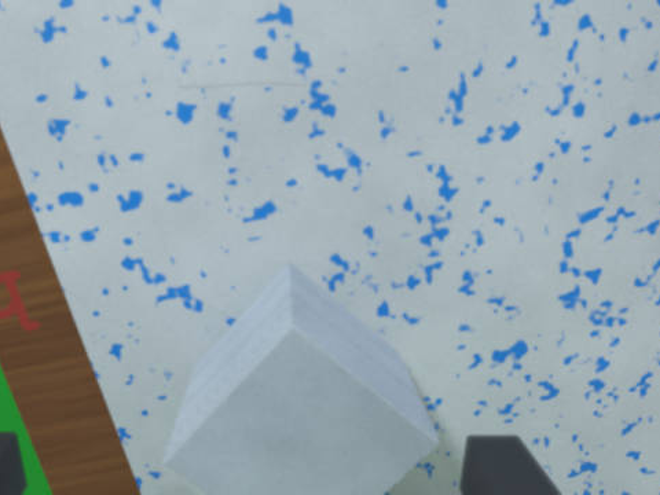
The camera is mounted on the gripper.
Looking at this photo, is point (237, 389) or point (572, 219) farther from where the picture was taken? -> point (572, 219)
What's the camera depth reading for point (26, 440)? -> 13.1 centimeters
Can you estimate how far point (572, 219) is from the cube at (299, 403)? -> 8.1 centimeters
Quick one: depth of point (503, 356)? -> 13.6 centimeters
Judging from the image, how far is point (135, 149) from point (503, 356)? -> 10.5 centimeters
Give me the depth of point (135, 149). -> 11.4 centimeters
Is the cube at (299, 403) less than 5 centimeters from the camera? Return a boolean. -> false
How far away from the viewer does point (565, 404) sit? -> 14.2 centimeters
